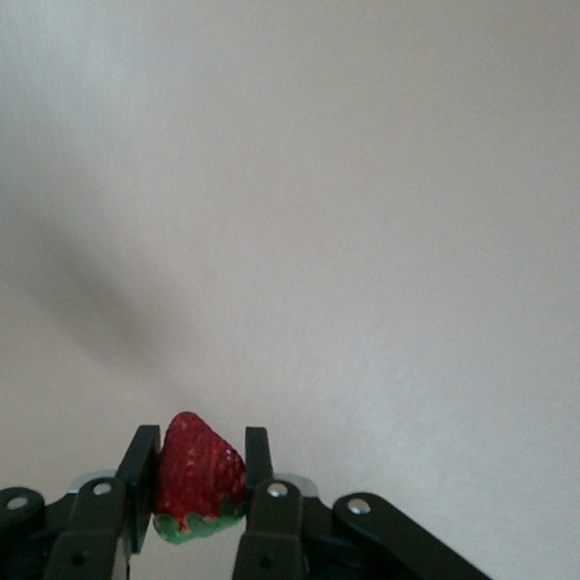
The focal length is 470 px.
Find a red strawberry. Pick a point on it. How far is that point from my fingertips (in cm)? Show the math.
Where the fingertips would meet: pixel (201, 472), depth ≈ 16.4 cm
Red strawberry: pixel (196, 474), depth ≈ 13.1 cm
Forward = object depth − fingertip depth = 13.1 − 16.4 = -3.3 cm
Right of the fingertips ≈ 0.1 cm
Down from the fingertips ≈ -1.2 cm
Straight-line distance = √(forward² + right² + down²) = √((-3.3)² + 0.1² + (-1.2)²) = 3.5 cm
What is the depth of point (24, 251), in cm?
23.9
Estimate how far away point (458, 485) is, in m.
0.273
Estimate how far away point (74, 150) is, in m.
0.237
